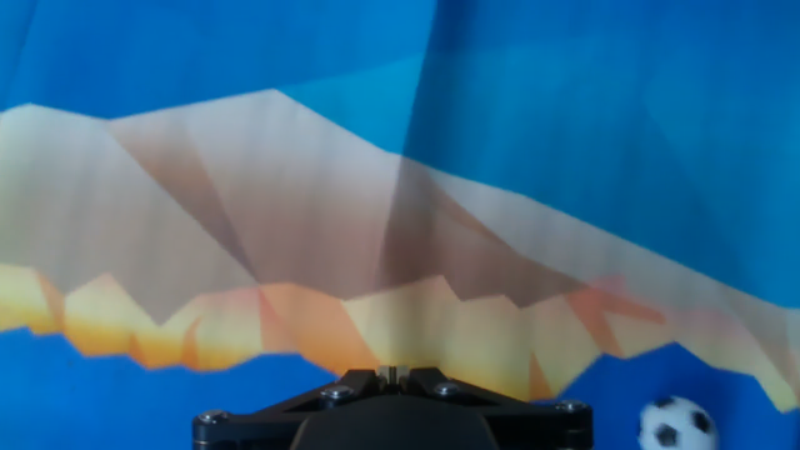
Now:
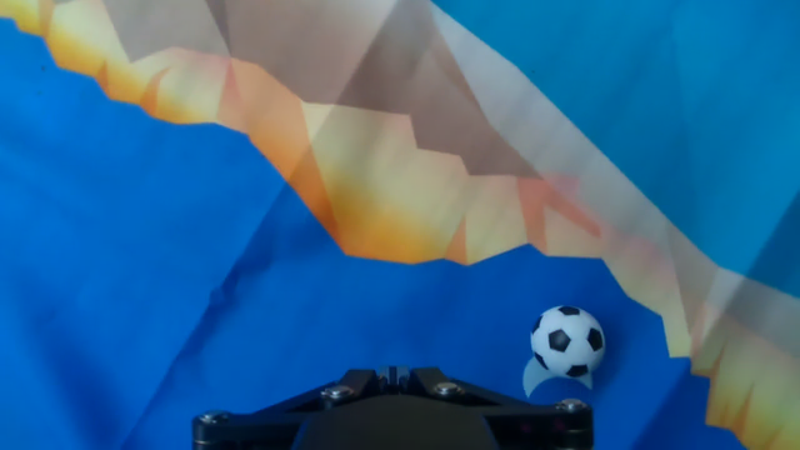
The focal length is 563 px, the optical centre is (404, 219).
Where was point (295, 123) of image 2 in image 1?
[339, 321]
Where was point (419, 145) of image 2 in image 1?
[461, 298]
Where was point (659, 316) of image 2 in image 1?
[752, 377]
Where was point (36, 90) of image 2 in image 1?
[74, 384]
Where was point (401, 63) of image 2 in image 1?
[418, 229]
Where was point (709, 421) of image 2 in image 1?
out of view
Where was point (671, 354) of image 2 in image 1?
[779, 408]
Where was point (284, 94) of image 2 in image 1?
[319, 298]
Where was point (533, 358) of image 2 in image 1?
out of view
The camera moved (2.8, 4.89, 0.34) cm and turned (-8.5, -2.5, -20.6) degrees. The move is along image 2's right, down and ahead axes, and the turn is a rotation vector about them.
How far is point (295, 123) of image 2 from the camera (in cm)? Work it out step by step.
Same point in image 1: (339, 321)
Lens distortion: small
With the camera's turn undone = (339, 321) rotated by (8.5, 2.5, 20.6) degrees = (348, 213)
Shift in y = 213 − 123 = 90 px
Pixels from centre = 213 − 219 = -6 px
Depth = (focal length × move down − pixels from centre × move ahead) / shift = (563 × 4.89 − (-6) × 0.34) / 90 = (2753.07 − (-2.04)) / 90 = 2755.11 / 90 = 30.6 cm
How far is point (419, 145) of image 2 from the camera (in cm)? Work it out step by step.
Same point in image 1: (461, 298)
Lens distortion: small
With the camera's turn undone = (461, 298) rotated by (8.5, 2.5, 20.6) degrees = (468, 235)
Shift in y = 235 − 145 = 90 px
Pixels from centre = 235 − 219 = 16 px
Depth = (focal length × move down − pixels from centre × move ahead) / shift = (563 × 4.89 − 16 × 0.34) / 90 = (2753.07 − 5.44) / 90 = 2747.63 / 90 = 30.5 cm
